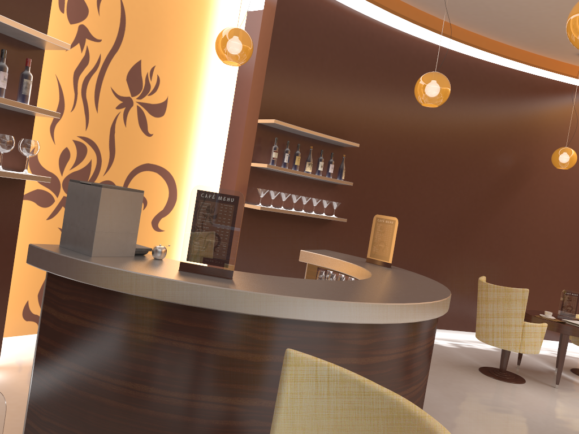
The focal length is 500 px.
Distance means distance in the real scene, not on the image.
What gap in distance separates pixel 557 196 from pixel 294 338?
250 inches

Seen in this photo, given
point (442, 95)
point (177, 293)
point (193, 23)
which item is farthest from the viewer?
point (193, 23)

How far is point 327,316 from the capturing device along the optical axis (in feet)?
7.31

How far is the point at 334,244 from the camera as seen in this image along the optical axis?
6.01 metres

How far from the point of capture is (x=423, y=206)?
6.61m

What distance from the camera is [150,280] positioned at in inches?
84.1

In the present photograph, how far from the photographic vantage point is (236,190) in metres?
5.24

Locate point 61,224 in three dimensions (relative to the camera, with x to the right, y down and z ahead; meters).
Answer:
(-2.02, 0.06, 4.43)

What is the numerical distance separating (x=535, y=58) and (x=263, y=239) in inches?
178

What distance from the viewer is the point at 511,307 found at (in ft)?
16.8

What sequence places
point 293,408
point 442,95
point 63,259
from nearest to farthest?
point 293,408, point 63,259, point 442,95

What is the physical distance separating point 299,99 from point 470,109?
2665 mm

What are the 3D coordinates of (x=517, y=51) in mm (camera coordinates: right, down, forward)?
(3026, -2199, 6667)

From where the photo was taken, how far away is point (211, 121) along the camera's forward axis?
18.4 ft

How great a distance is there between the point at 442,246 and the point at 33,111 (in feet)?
17.4

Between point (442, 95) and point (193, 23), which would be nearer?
point (442, 95)

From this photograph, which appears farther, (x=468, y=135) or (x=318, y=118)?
(x=468, y=135)

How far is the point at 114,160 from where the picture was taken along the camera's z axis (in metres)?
4.75

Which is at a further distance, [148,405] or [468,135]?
[468,135]

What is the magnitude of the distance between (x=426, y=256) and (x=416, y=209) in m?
0.66

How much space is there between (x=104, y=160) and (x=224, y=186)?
195 centimetres

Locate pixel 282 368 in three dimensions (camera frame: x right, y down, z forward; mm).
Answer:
(-22, 505, 1668)

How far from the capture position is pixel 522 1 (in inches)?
210
